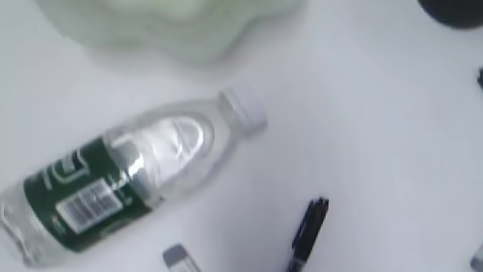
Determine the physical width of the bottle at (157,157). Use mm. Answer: 53 mm
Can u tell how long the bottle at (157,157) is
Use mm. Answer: 176 mm
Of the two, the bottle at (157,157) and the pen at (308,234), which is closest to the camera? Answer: the bottle
